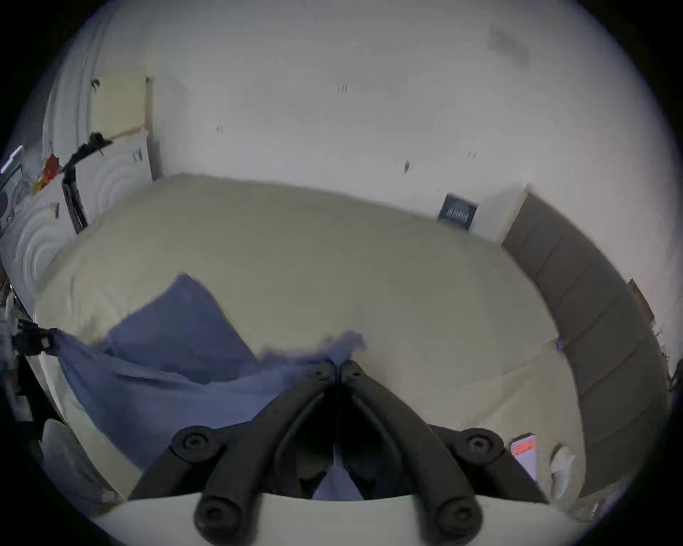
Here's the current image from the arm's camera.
Is the spot at pixel column 380, row 103 less than 10 inches away from where the picture was taken? Answer yes or no.
No.
How much larger is the depth of the spot at pixel column 437, row 223 than that of the spot at pixel column 261, row 358?
My estimate is 23.2 inches.
Find the real distance, not the image one, between the spot at pixel column 352, row 121 and the spot at pixel column 437, row 223.
~24.3 inches
How far is the spot at pixel column 452, row 417 located from the spot at pixel column 380, row 103?
It's about 41.1 inches.
